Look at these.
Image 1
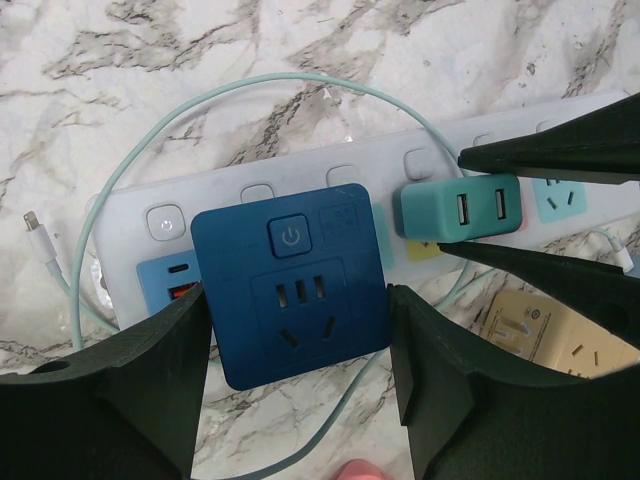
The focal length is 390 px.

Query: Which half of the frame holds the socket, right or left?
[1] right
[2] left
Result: 1
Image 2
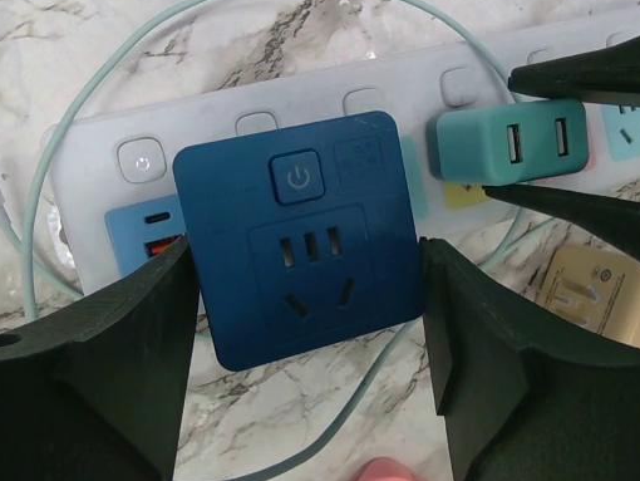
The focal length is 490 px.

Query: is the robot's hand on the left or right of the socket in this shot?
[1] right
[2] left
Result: 2
